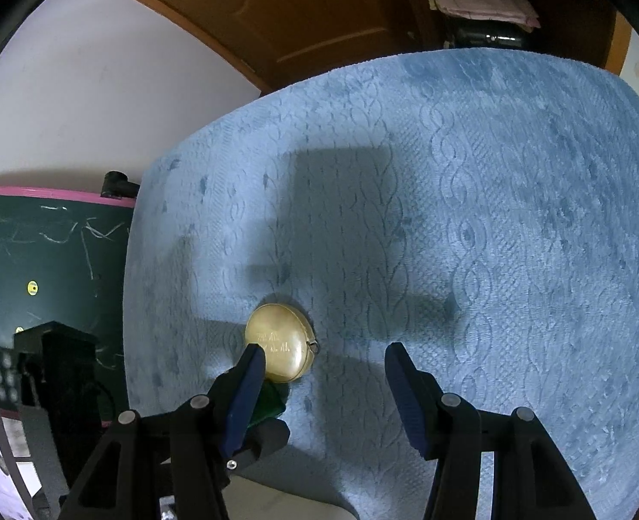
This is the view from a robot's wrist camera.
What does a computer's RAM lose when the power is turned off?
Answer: The data stored in it
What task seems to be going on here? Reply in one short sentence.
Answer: A robot seems to be handling small items on a covered surface, though the exact goal isn't clear.
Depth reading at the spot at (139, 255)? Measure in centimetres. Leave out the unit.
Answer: 31.3
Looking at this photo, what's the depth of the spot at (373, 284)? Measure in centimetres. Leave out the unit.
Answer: 15.3
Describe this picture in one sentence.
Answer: Two dark gripper jaws reach over a surface covered in light blue, cable-patterned cloth, with a round gold-coloured case near the left jaw and a chalk-marked dark board at the left edge.
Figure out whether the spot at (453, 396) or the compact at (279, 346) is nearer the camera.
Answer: spot at (453, 396)
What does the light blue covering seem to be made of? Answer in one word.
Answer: Fabric
